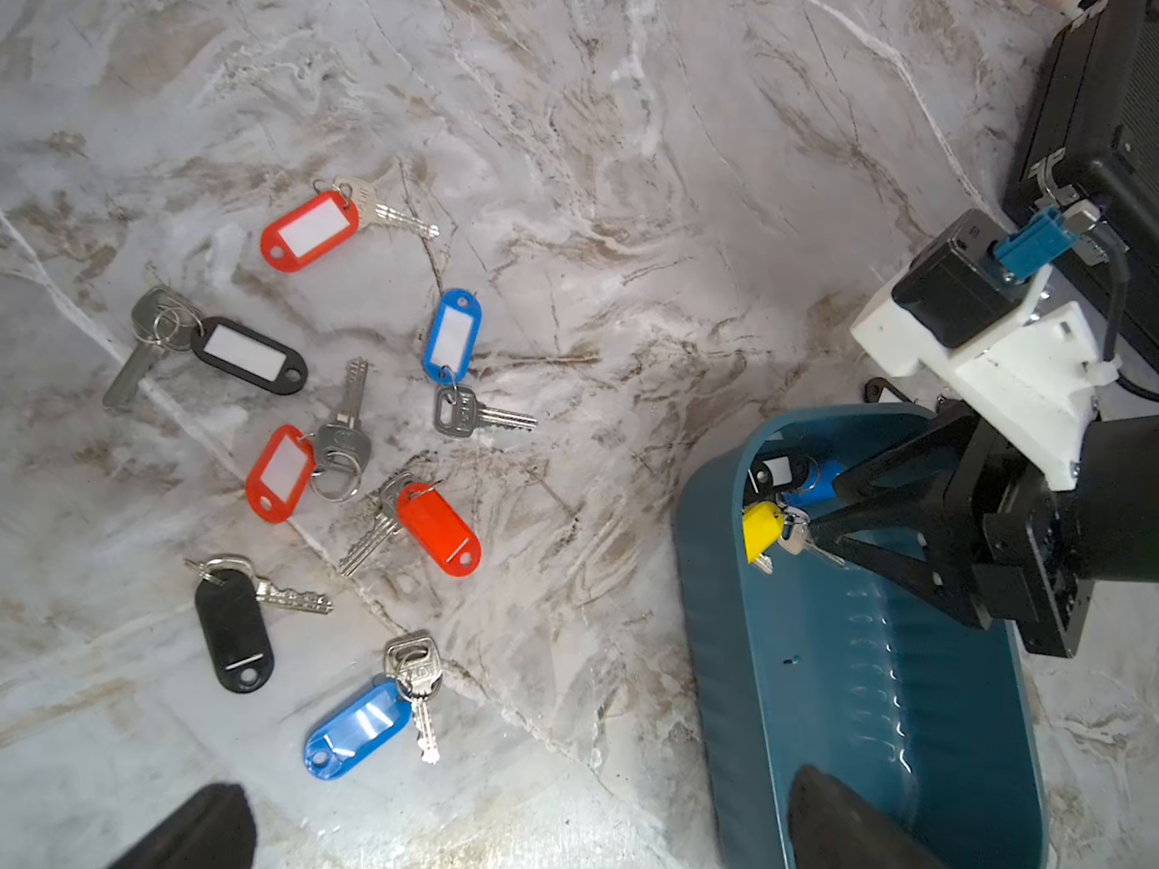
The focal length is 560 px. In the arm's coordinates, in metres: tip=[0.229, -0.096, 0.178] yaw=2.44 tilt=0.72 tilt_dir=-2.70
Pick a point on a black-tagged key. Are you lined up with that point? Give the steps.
Black-tagged key: at (227, 596)
Where the gripper would land if lowered vertically: (392, 678)
Gap right in the image ≈ -0.068 m
Gap up in the image ≈ 0.033 m
Image right, in the arm's axes = (cos(yaw), sin(yaw)) = (cos(2.44), sin(2.44)) = (-0.764, 0.645)
Image up, in the arm's axes = (-sin(yaw), cos(yaw)) = (-0.645, -0.764)
Move = gap right × image right + gap up × image up = -0.068 × (-0.764, 0.645) + 0.033 × (-0.645, -0.764) = (0.031, -0.069) m
Goal = tip + move = (0.229, -0.096) + (0.031, -0.069) = (0.260, -0.165) m
Distance to move = √(0.031² + (-0.069)²) = 0.076 m
Lined up (within 0.02 m)? 0.076 ≥ 0.02, so no
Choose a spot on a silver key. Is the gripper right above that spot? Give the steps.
Silver key: at (339, 439)
Where the gripper would land if lowered vertically: (392, 678)
Gap right in the image ≈ -0.029 m
Gap up in the image ≈ 0.097 m
Image right, in the arm's axes = (cos(yaw), sin(yaw)) = (cos(2.44), sin(2.44)) = (-0.764, 0.645)
Image up, in the arm's axes = (-sin(yaw), cos(yaw)) = (-0.645, -0.764)
Move = gap right × image right + gap up × image up = -0.029 × (-0.764, 0.645) + 0.097 × (-0.645, -0.764) = (-0.040, -0.093) m
Goal = tip + move = (0.229, -0.096) + (-0.040, -0.093) = (0.189, -0.189) m
Distance to move = √((-0.040)² + (-0.093)²) = 0.101 m
Lined up (within 0.02 m)? 0.101 ≥ 0.02, so no
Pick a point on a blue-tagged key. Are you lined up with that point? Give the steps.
Blue-tagged key: at (456, 329)
Where the gripper would land if lowered vertically: (392, 678)
Gap right in the image ≈ 0.024 m
Gap up in the image ≈ 0.155 m
Image right, in the arm's axes = (cos(yaw), sin(yaw)) = (cos(2.44), sin(2.44)) = (-0.764, 0.645)
Image up, in the arm's axes = (-sin(yaw), cos(yaw)) = (-0.645, -0.764)
Move = gap right × image right + gap up × image up = 0.024 × (-0.764, 0.645) + 0.155 × (-0.645, -0.764) = (-0.118, -0.103) m
Goal = tip + move = (0.229, -0.096) + (-0.118, -0.103) = (0.111, -0.199) m
Distance to move = √((-0.118)² + (-0.103)²) = 0.157 m
Lined up (within 0.02 m)? 0.157 ≥ 0.02, so no
